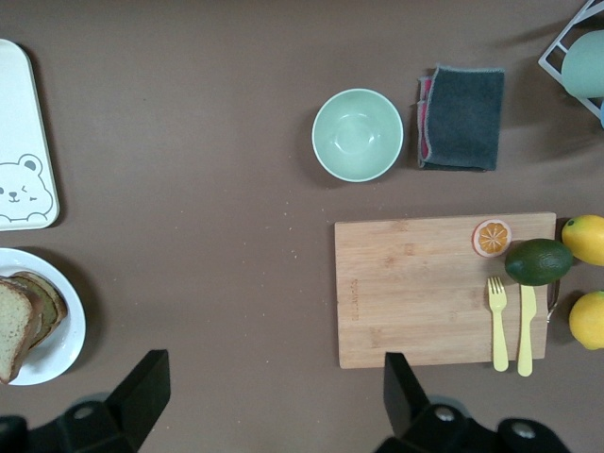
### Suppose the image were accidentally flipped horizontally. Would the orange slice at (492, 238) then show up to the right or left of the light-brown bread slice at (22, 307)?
left

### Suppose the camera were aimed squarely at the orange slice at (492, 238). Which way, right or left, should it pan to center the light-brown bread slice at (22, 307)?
left

